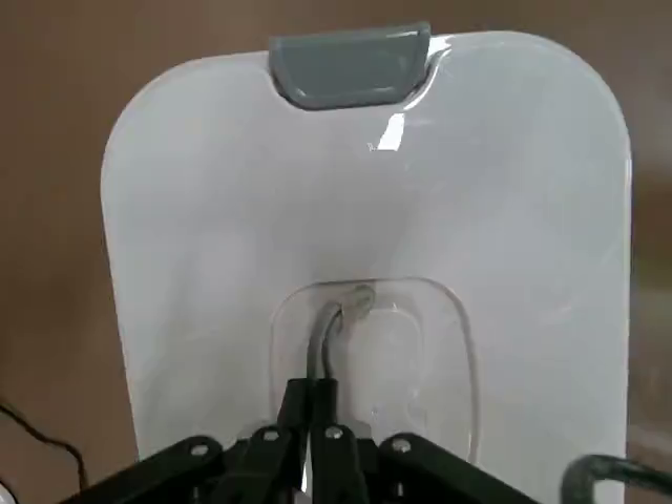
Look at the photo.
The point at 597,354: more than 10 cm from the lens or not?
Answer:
Yes
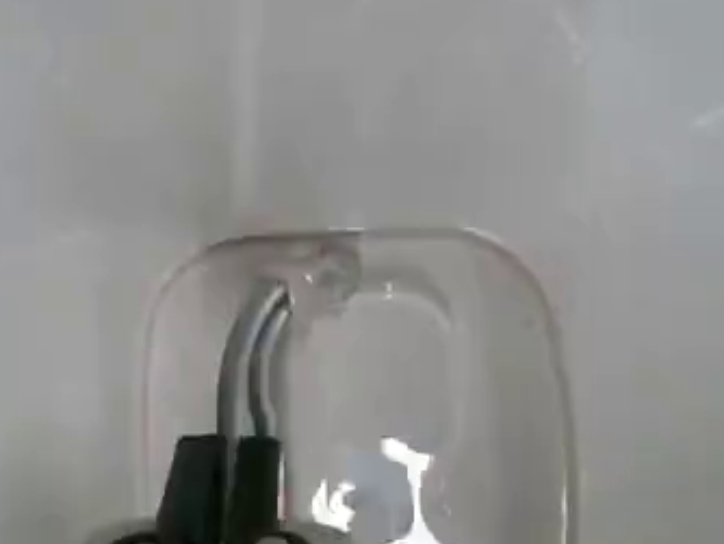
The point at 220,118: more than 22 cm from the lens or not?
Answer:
No
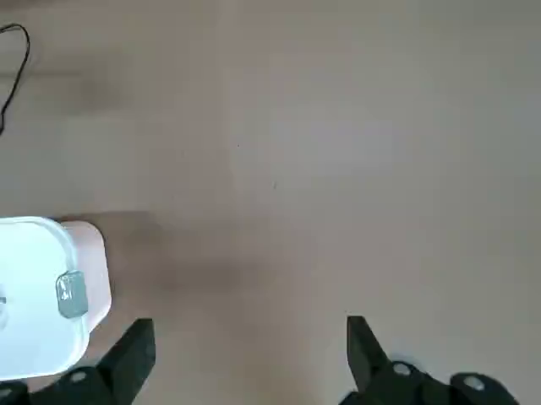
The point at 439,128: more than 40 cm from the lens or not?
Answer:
Yes
